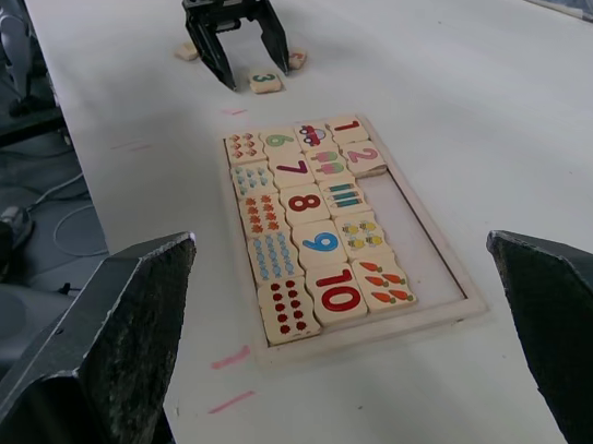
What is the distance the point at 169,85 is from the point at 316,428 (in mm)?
336

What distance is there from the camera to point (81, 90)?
0.403m

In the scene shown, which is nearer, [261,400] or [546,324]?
[546,324]

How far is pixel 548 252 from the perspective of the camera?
7.9 cm

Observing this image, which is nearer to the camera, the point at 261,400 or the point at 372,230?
the point at 261,400

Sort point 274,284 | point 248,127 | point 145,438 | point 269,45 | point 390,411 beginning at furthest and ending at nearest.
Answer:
point 269,45 > point 248,127 > point 274,284 > point 390,411 > point 145,438

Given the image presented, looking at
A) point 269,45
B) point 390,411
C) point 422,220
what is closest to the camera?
point 390,411

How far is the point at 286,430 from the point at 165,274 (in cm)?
13.6

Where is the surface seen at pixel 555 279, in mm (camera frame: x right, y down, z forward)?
(47, 11, 76)

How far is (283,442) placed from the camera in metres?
0.187

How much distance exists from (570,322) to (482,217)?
21.9 cm

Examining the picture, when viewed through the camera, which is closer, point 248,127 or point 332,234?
point 332,234

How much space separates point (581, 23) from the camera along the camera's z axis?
0.501m

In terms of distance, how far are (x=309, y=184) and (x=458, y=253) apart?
0.108 m

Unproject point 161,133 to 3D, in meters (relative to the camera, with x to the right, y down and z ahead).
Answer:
(-0.112, -0.073, 0.352)

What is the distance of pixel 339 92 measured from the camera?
1.287ft

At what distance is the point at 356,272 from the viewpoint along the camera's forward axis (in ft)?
0.805

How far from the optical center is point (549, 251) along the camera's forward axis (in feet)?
0.260

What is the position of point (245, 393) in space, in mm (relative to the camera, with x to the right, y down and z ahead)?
(-24, 81, 202)

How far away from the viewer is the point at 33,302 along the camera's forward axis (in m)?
0.408

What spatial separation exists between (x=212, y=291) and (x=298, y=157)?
12.7cm

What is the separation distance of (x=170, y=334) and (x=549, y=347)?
0.073 m

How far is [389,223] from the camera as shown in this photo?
27.4cm
